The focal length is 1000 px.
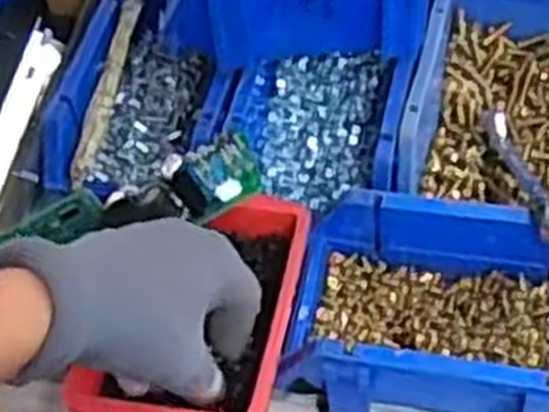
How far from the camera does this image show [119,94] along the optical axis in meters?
0.65

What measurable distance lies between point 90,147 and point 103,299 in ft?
0.68

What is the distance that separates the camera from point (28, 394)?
54.1cm

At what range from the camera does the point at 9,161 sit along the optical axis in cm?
62.3

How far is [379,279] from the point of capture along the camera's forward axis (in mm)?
549

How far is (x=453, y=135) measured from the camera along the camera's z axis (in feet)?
1.96

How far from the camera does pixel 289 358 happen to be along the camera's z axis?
49.2 centimetres

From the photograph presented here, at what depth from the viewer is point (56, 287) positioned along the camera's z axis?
398 mm

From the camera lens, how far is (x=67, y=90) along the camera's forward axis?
23.73 inches

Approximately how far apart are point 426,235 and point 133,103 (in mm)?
214

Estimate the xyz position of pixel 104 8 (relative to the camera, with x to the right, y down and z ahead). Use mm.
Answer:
(-106, -124, 644)

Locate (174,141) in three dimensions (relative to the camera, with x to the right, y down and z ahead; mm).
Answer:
(-62, -40, 634)

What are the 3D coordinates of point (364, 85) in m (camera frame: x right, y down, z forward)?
(0.057, -0.075, 0.627)

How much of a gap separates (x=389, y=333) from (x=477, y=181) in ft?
0.36

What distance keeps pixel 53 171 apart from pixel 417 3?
229 mm

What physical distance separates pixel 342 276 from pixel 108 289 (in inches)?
6.69

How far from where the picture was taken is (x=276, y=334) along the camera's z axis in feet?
1.64
